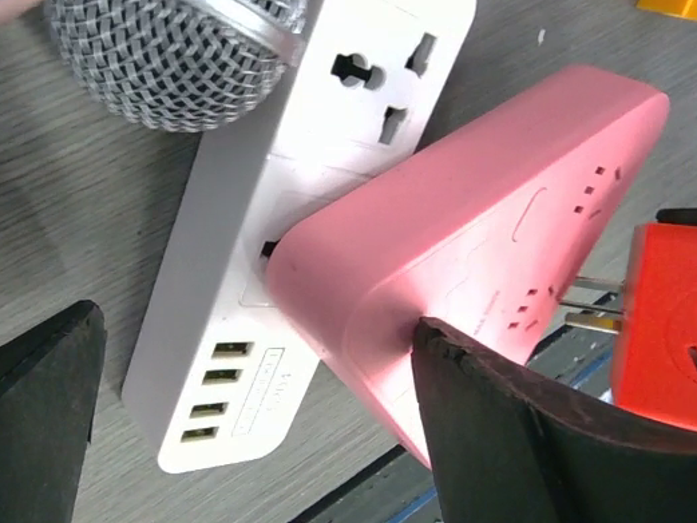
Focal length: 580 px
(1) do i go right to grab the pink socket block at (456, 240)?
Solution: Yes
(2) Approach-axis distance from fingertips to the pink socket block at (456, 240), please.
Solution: Approx. 0.5 inches
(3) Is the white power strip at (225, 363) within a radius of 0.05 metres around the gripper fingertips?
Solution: Yes
